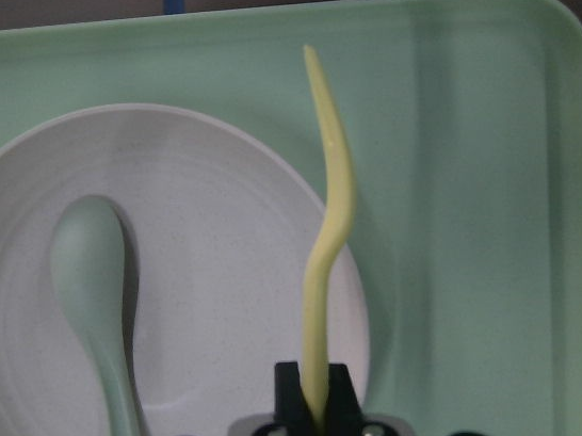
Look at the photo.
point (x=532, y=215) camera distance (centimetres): 21
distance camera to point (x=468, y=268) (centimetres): 22
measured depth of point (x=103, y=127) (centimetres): 20
